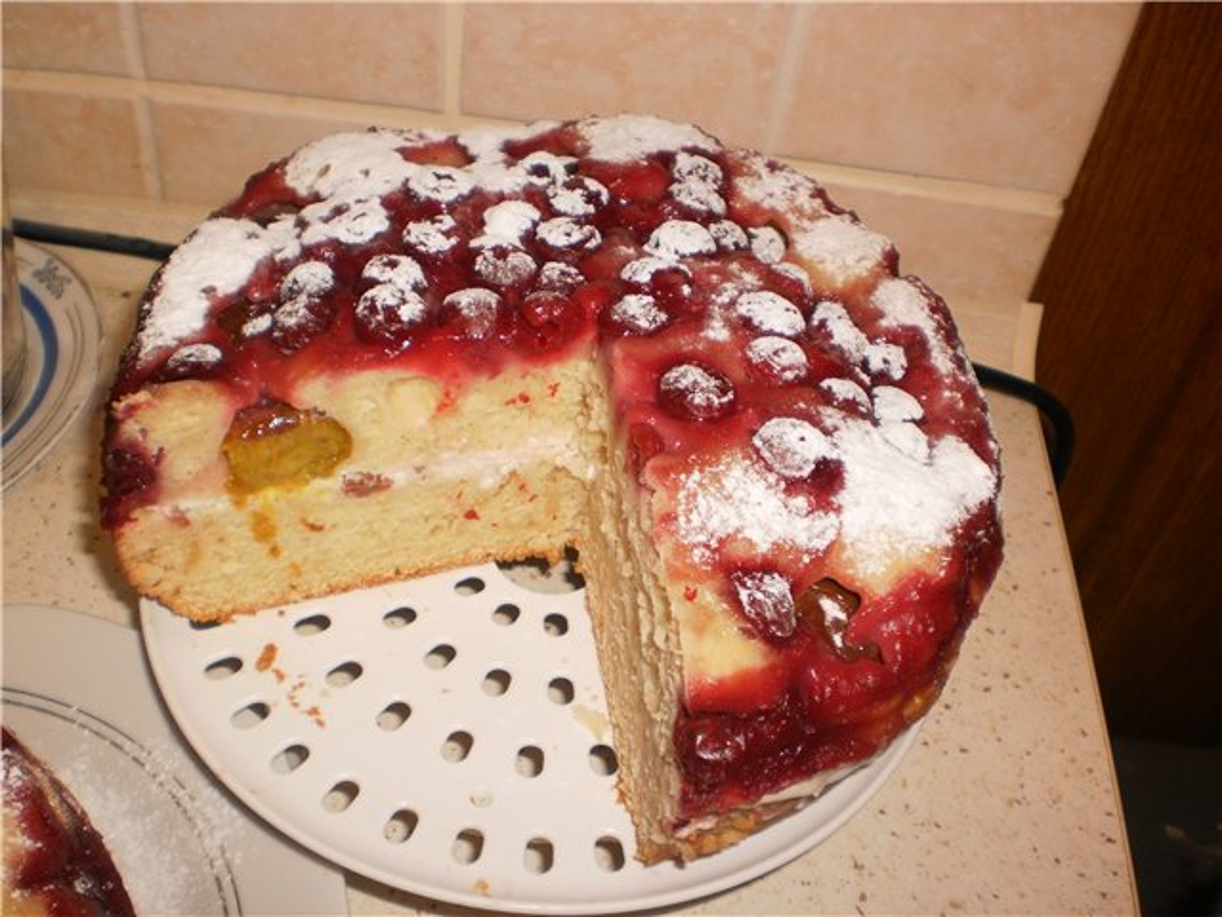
Estimate the true distance between the round cake seen at (583, 430) and the red berry topping seen at (695, 392).
7.2 cm
Tell me if the round cake seen at (583, 430) would slide into a 20 cm opening without touching the sides.
no
The red berry topping seen at (695, 392) — how long is it?
2.1 cm
